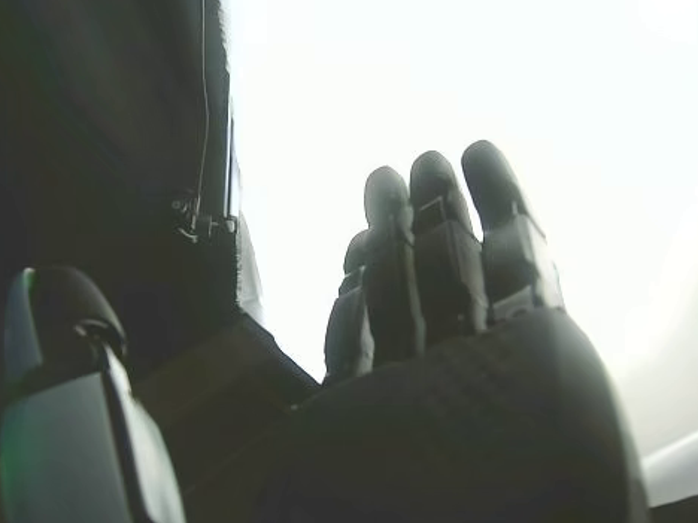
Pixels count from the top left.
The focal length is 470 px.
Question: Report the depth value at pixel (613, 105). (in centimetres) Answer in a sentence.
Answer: In this image, the depth of pixel (613, 105) is roughly 26.0 cm.

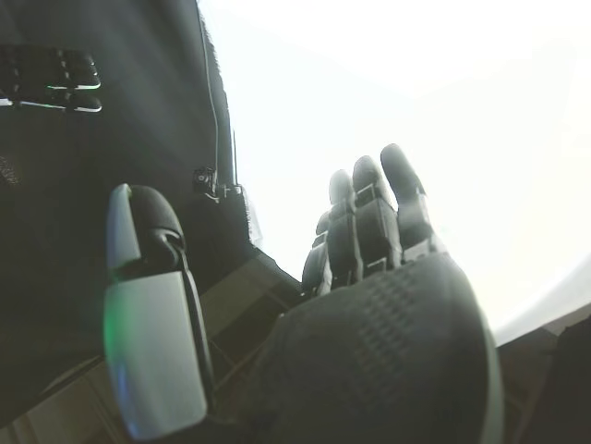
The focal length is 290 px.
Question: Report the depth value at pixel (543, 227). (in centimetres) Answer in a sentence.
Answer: In this image, the depth of pixel (543, 227) is roughly 26.5 cm.

